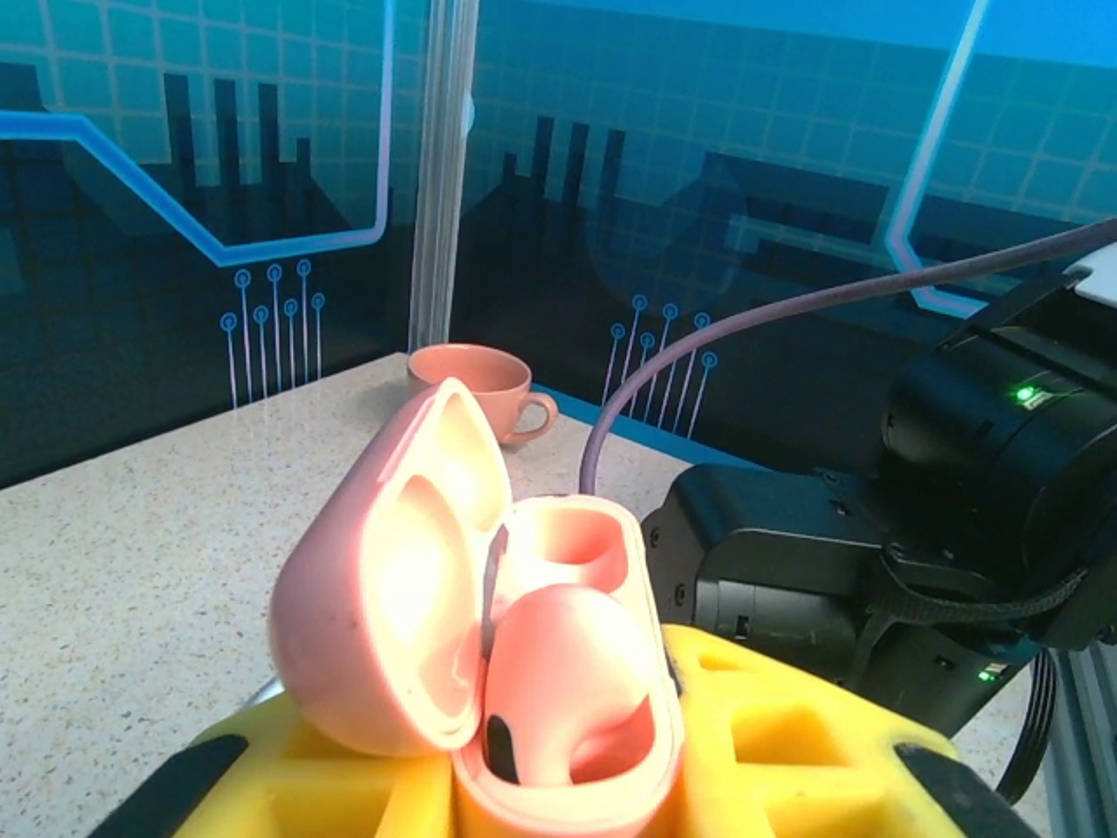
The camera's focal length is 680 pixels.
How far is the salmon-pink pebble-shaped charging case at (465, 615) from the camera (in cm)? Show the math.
Actual size: about 3.9 cm
Endpoints: (325, 507), (677, 777)
Apparent size = sqrt((677 - 325)^2 + (777 - 507)^2) = 444 px
Depth = focal length * actual size / apparent size = 680 * 3.9 / 444 = 6.0 cm
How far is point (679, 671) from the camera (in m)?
0.073
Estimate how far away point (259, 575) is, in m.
0.464
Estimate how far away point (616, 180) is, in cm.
72.4
